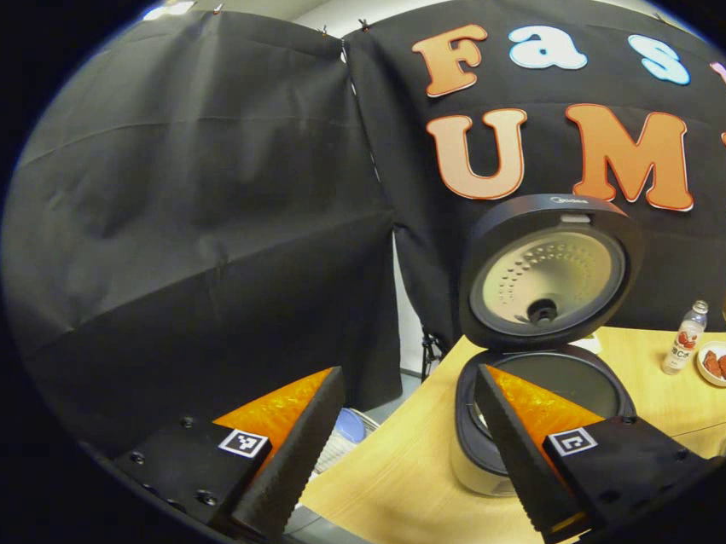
<question>Which one is farther, camera-wise: the point at (357, 277) or the point at (388, 331)?
1) the point at (388, 331) 2) the point at (357, 277)</question>
<answer>1</answer>
<question>Quick one: depth of the point at (288, 74)?
1) 129.3 cm 2) 32.3 cm 3) 64.6 cm 4) 16.2 cm</question>
<answer>3</answer>
<question>Roughly how far is the point at (288, 74) from the point at (525, 259) in the actual scene?
1) 31.6 cm 2) 54.1 cm 3) 92.7 cm</question>
<answer>3</answer>
<question>In the actual world, the point at (319, 92) is how far from the point at (357, 277)?
1) 46.4 cm 2) 76.3 cm</question>
<answer>2</answer>
